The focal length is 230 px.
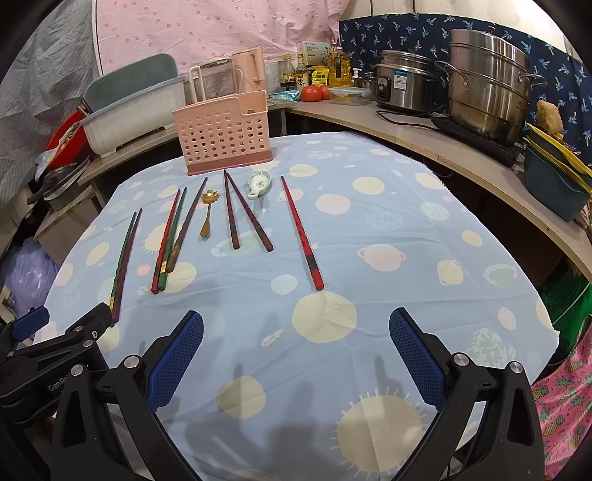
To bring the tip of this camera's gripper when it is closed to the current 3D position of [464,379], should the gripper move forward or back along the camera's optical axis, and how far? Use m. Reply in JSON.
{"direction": "back", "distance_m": 0.077}

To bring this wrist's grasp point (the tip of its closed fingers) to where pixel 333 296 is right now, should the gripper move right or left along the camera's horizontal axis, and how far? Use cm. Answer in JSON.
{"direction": "right", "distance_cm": 3.1}

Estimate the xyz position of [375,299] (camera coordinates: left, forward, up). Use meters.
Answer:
(-0.070, 0.195, -0.045)

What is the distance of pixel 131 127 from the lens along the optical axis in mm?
540

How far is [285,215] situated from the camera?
0.970 feet

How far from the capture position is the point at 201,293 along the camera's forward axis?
210mm

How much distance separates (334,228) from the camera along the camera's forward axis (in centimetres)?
27.1

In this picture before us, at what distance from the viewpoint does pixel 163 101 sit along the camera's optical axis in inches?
21.66

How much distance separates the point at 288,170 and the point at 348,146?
193 millimetres

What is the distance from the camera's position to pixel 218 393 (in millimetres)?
140

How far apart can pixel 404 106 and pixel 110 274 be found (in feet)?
3.163

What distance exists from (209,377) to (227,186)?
0.304m

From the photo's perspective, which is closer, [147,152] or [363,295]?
[363,295]

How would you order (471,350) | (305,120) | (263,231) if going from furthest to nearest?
(305,120), (263,231), (471,350)

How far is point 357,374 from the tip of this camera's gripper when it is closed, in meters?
0.073

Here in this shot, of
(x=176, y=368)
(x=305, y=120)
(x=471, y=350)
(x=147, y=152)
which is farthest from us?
(x=305, y=120)

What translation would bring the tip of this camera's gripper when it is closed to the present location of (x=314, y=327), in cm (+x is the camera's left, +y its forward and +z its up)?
(-1.3, 5.0, -2.7)

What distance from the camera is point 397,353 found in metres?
0.156

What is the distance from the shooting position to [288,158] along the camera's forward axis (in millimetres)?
438

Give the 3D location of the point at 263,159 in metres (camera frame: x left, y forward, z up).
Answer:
(0.070, 0.441, 0.183)

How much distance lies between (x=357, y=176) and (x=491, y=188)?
0.901 feet

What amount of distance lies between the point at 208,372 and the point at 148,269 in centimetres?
15.9

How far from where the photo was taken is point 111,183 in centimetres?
57.0

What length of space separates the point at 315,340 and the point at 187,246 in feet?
0.631

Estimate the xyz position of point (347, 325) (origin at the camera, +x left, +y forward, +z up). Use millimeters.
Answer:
(-40, 178, -63)

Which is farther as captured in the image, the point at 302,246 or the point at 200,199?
the point at 200,199

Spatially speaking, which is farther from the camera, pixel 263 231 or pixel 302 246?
pixel 263 231
